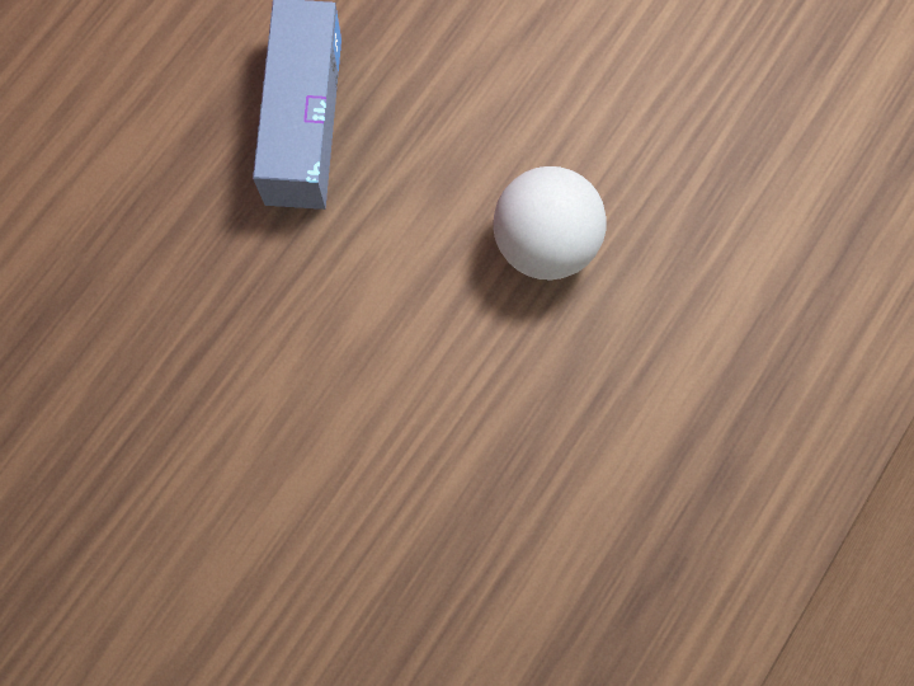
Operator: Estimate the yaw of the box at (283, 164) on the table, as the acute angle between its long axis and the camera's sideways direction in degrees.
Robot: 87 deg
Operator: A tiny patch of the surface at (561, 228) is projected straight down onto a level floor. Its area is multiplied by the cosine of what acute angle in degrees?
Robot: 24 deg
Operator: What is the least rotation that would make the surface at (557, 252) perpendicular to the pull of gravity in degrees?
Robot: 50 deg
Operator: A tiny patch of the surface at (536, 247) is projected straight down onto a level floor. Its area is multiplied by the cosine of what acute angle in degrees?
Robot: 48 deg
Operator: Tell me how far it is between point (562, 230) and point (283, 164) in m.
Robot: 0.167 m
